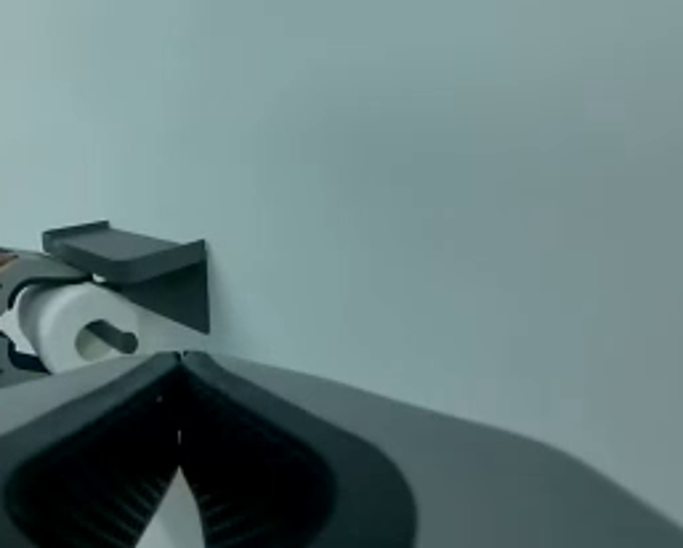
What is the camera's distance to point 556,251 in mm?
233

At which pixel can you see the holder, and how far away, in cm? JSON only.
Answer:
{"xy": [134, 264], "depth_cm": 29.1}

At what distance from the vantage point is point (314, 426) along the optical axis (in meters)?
0.082

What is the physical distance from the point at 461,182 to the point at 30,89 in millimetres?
631

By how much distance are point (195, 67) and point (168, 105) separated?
50 millimetres

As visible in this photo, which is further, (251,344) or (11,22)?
(11,22)

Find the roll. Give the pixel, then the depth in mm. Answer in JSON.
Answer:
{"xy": [62, 328], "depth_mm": 306}

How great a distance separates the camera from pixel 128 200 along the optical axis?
15.32 inches

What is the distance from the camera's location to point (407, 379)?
29.7 centimetres

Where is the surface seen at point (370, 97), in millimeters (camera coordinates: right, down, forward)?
(24, -112, 250)

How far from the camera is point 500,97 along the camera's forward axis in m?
0.220

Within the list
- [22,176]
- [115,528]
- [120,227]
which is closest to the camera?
[115,528]

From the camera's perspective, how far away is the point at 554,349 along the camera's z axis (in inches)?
9.77

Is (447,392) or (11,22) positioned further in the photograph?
(11,22)

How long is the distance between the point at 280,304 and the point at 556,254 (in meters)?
0.197

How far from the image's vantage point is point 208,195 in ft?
1.096

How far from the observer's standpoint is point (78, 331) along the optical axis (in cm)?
32.3

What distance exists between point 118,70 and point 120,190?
0.138 meters

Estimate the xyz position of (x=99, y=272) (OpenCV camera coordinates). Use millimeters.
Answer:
(-195, 7, 295)
